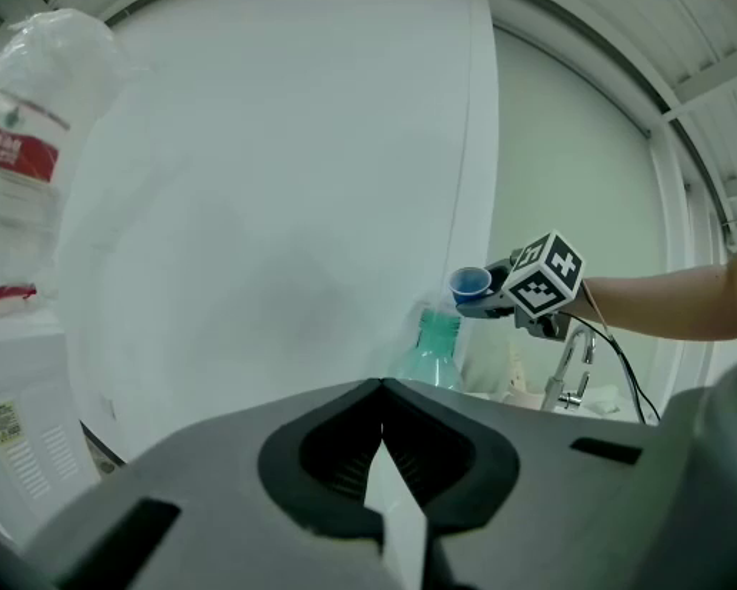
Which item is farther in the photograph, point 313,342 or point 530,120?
point 530,120

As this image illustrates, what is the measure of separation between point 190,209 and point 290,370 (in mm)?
465

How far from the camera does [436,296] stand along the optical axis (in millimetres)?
451

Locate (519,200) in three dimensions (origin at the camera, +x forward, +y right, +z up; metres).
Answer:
(0.579, 0.501, 0.306)

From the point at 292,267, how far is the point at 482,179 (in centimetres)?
48.7

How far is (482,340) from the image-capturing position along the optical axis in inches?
23.82

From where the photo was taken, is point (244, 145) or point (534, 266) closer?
point (534, 266)

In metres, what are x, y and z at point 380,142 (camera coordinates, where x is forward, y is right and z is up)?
(0.422, 0.025, 0.350)

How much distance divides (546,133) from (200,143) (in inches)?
47.78

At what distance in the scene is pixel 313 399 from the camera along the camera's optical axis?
0.09 metres

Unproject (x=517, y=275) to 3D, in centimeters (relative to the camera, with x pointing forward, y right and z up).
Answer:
(23.4, 18.6, 2.2)

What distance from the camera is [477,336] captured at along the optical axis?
0.60 m

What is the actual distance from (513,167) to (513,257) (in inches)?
21.68

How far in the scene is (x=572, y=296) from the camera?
7.51 inches

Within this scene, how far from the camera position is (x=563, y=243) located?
0.20 meters

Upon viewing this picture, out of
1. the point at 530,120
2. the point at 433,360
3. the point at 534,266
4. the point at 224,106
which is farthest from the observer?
the point at 530,120

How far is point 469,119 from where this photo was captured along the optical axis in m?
0.42

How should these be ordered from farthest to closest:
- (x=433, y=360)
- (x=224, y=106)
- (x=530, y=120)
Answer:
(x=530, y=120) → (x=224, y=106) → (x=433, y=360)

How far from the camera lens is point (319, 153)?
42.3cm

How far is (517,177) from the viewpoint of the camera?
57.5 centimetres

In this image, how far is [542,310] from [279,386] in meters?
0.52

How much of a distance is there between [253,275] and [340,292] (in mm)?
198
